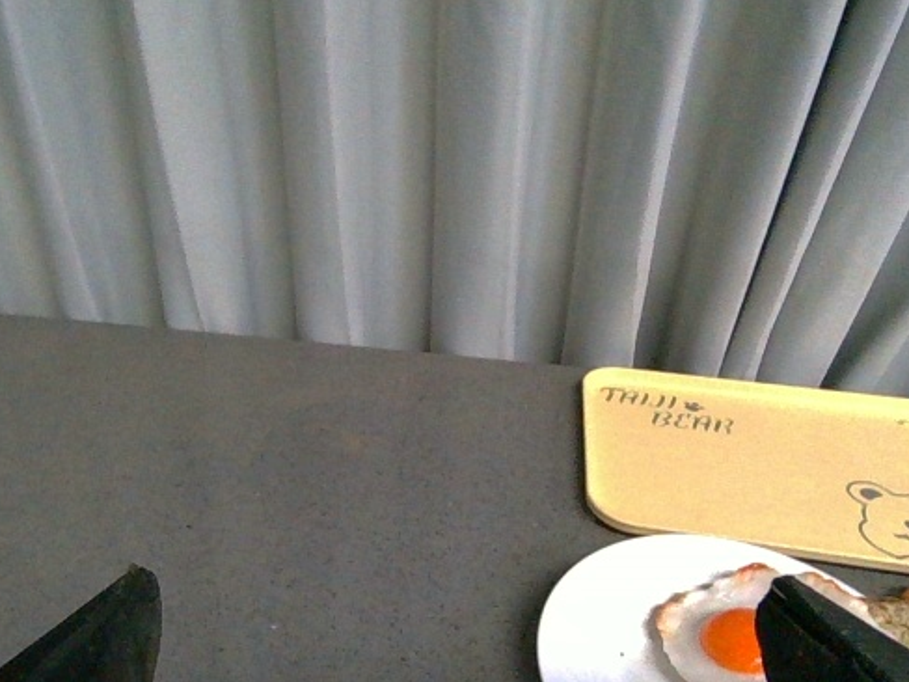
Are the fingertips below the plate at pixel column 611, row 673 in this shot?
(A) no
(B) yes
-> A
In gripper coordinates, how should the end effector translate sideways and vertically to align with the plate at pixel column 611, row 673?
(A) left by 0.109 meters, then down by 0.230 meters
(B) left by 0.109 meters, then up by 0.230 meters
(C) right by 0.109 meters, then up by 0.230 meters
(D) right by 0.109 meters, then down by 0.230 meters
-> D
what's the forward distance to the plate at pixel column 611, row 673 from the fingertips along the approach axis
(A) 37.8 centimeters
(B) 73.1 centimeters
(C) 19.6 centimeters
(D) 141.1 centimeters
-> C
